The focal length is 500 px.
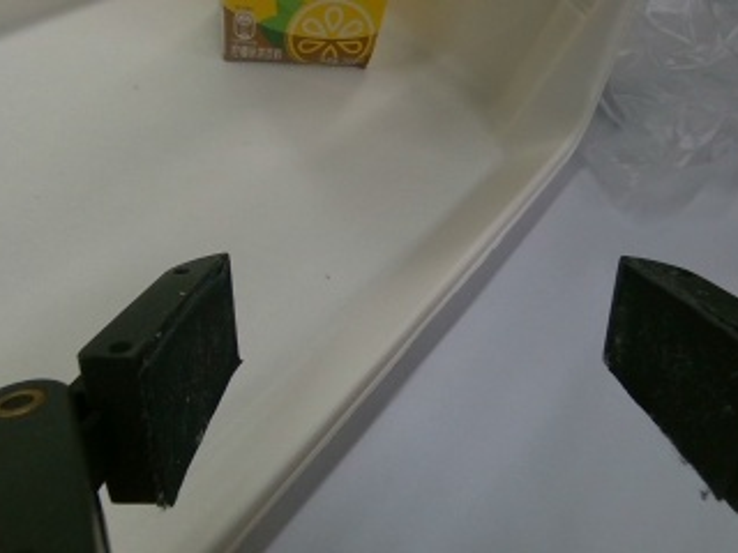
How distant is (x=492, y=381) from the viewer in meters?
0.17

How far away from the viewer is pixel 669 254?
207 mm

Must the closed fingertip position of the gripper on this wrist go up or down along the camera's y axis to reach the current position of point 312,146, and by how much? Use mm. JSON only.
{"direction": "up", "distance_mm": 53}

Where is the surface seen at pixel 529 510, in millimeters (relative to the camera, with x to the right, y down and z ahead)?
(47, 69, 147)

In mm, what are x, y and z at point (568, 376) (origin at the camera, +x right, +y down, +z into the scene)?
(68, 34, 171)

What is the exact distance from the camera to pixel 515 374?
16.7 centimetres

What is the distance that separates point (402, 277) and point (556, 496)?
8.4 centimetres

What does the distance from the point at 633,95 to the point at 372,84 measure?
11.0cm

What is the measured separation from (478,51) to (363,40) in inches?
2.11

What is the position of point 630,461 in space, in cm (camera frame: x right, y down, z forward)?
(8.5, 6.0, 16.0)

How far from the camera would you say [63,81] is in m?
0.19

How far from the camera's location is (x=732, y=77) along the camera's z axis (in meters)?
0.20

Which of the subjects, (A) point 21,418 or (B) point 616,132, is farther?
(B) point 616,132

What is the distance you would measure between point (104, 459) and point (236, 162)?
13.8 centimetres

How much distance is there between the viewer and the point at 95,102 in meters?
0.19

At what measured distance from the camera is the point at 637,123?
0.686 ft

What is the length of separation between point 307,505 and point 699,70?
0.22m

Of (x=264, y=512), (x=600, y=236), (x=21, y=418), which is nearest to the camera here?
(x=21, y=418)

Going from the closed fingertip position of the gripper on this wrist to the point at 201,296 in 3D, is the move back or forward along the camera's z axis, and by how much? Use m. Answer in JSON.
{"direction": "back", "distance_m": 0.029}

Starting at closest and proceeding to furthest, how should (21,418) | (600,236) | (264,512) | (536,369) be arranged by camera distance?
(21,418) → (264,512) → (536,369) → (600,236)

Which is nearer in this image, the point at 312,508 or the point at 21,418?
the point at 21,418

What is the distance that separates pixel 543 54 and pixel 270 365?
0.504ft

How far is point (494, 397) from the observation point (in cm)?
16.2

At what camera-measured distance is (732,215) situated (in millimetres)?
226

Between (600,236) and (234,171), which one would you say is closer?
(234,171)

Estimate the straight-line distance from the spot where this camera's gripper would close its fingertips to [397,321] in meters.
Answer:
0.06

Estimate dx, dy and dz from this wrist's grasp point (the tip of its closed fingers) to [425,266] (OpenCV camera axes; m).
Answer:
(0.010, -0.006, 0.067)
